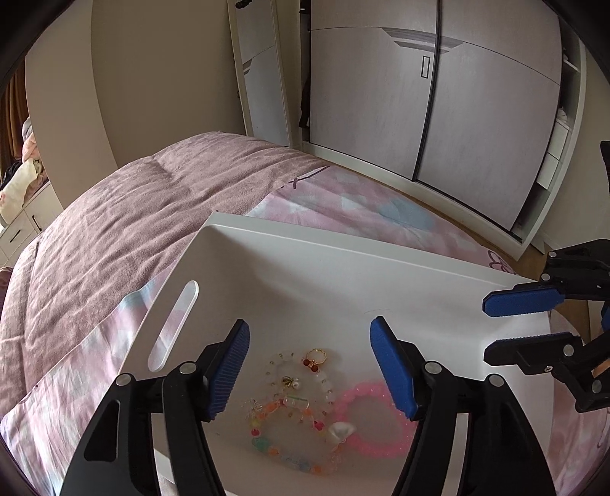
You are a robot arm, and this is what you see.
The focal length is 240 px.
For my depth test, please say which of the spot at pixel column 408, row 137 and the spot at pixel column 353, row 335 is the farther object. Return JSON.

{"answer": "spot at pixel column 408, row 137"}

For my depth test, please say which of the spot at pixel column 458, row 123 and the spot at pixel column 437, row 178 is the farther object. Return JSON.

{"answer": "spot at pixel column 437, row 178"}

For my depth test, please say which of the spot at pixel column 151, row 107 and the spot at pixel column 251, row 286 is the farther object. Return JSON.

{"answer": "spot at pixel column 151, row 107"}

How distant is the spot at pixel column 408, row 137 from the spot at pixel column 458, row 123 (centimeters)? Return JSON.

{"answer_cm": 34.4}

